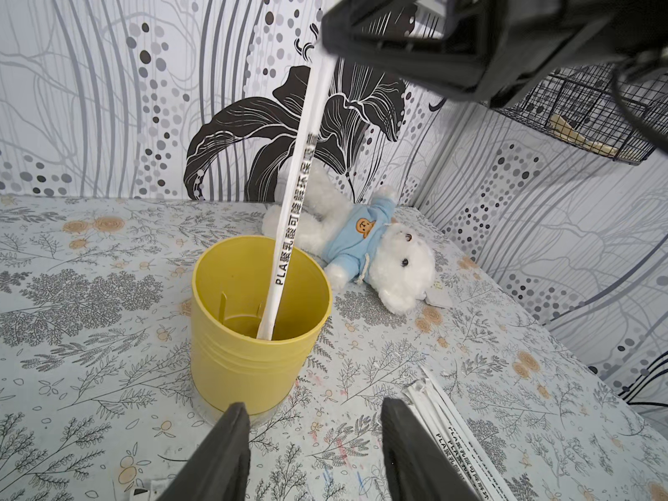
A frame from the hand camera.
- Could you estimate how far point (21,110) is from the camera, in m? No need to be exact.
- 0.37 m
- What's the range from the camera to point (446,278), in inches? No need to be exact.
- 25 in
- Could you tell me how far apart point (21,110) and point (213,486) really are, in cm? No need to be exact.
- 57 cm
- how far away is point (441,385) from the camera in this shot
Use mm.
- 421 mm
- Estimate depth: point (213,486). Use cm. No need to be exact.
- 6 cm
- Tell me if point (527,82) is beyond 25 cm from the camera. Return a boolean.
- false
